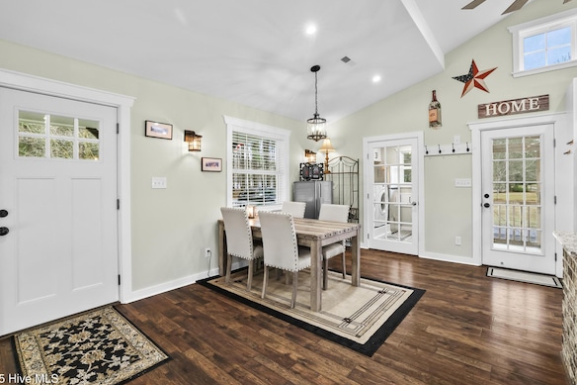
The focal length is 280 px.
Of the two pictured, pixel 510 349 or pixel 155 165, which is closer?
pixel 510 349

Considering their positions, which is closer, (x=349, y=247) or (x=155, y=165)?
(x=155, y=165)

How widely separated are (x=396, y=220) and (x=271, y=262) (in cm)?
280

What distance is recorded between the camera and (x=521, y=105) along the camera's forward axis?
3746 millimetres

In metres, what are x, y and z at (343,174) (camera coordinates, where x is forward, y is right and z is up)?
(5.43, 1.07, 0.35)

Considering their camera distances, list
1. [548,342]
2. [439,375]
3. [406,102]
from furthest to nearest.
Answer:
[406,102] → [548,342] → [439,375]

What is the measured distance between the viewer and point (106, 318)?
2.59 metres

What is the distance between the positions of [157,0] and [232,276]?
3.11 meters

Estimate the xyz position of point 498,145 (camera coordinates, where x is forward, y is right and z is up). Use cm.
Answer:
(398, 299, 66)

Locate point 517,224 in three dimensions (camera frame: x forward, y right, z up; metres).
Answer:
(3.91, 3.17, -0.44)

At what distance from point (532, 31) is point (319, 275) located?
4262 millimetres

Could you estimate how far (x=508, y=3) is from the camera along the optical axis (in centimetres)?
341

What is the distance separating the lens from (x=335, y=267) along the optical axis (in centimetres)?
412

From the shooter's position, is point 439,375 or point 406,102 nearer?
point 439,375

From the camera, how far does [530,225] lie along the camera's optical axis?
3.83 m

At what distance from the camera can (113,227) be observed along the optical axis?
2.86m

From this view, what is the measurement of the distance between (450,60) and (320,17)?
8.63ft

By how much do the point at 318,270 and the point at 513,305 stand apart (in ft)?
6.56

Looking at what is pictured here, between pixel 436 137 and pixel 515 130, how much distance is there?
0.96 meters

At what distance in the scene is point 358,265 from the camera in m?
3.32

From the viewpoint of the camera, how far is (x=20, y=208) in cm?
234

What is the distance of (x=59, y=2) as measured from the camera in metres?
2.02

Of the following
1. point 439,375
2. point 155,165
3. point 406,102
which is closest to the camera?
point 439,375
